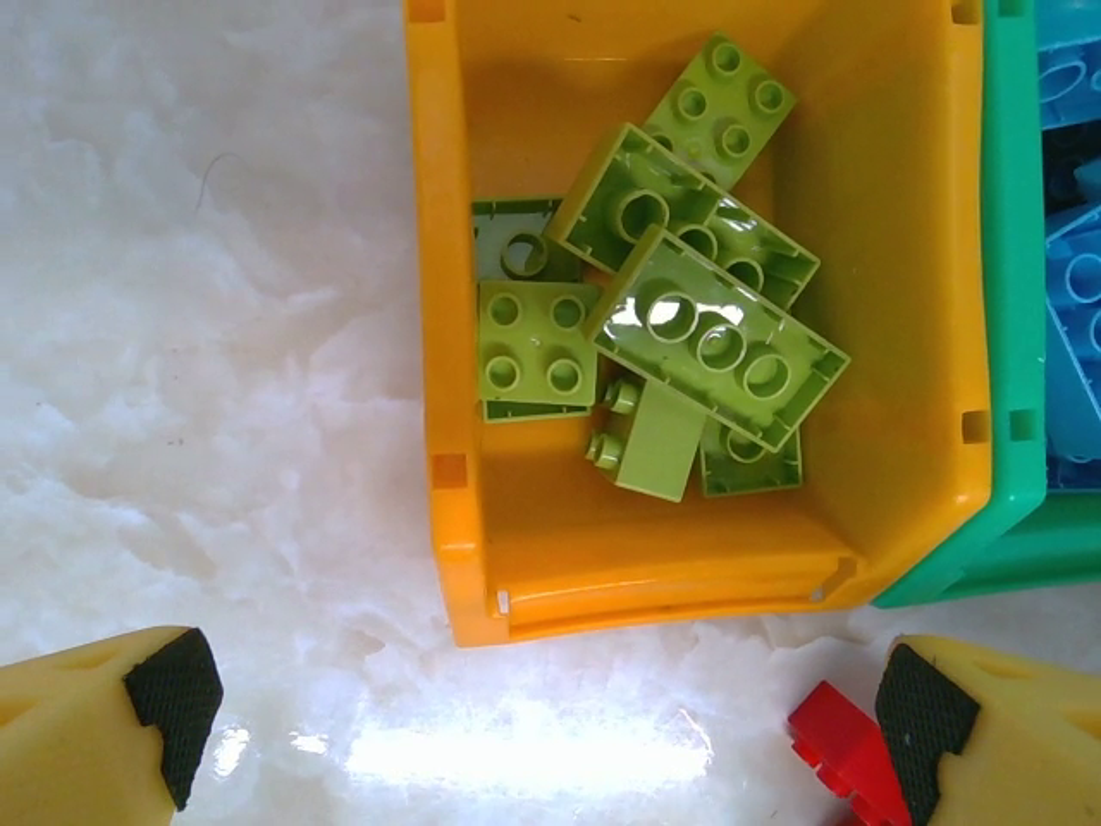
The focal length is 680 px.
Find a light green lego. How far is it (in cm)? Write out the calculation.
Position in the image: (675, 319)
Edge pixels: (681, 392), (751, 292)
Size in pixels = sqrt((751 - 681)**2 + (392 - 292)**2) = 122 px
Actual size ~ 3.0 cm
Depth = focal length * actual size / size in pixels = 680 * 3.0 / 122 = 16.7 cm
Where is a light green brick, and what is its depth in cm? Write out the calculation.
Position in the image: (644, 451)
Edge pixels: (608, 424), (695, 453)
Size in pixels = sqrt((695 - 608)**2 + (453 - 424)**2) = 92 px
Actual size ~ 2.6 cm
Depth = focal length * actual size / size in pixels = 680 * 2.6 / 92 = 19.2 cm
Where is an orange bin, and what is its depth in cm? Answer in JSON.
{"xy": [866, 176], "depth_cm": 17.2}
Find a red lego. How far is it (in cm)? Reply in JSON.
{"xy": [835, 739], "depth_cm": 20.9}
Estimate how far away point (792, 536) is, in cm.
18.9
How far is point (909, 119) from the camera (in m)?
0.16
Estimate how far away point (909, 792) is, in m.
0.09
